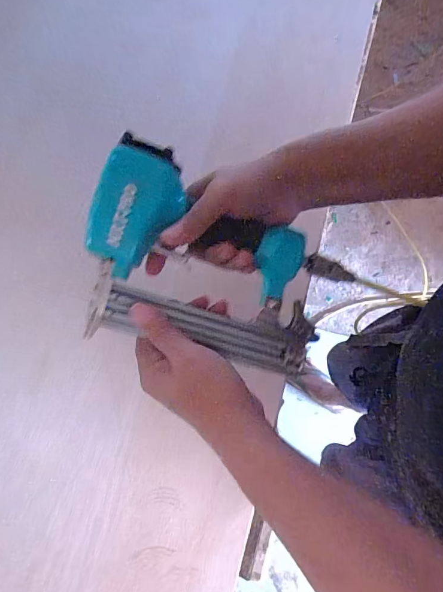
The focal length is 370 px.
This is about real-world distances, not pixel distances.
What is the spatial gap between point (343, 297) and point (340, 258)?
0.552 ft

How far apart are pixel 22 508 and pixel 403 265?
1.384 meters

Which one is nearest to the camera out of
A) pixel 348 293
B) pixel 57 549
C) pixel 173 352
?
pixel 173 352

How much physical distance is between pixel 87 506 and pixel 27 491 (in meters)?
0.071

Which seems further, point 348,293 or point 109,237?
point 348,293

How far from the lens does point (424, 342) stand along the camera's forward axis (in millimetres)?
427

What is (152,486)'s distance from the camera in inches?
16.86

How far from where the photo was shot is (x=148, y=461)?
0.434 m

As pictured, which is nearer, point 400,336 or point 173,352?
point 173,352

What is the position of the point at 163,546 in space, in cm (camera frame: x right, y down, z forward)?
(-6.4, 27.5, 41.5)

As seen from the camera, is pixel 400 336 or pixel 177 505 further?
pixel 400 336

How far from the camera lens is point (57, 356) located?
1.523ft

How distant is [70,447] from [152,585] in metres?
0.172

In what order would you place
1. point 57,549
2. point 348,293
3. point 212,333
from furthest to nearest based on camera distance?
1. point 348,293
2. point 57,549
3. point 212,333

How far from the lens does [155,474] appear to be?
43.2 cm

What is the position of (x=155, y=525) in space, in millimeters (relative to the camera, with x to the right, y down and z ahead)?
(-73, 256, 420)

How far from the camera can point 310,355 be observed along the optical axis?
1280 millimetres

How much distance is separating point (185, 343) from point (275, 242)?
133 mm

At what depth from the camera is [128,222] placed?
30.5 cm

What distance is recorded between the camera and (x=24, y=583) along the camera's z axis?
40.8 centimetres

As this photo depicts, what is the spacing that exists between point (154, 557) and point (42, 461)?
164mm

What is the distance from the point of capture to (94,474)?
0.426 metres

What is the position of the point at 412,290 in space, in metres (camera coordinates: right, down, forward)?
(0.714, -0.022, 1.400)
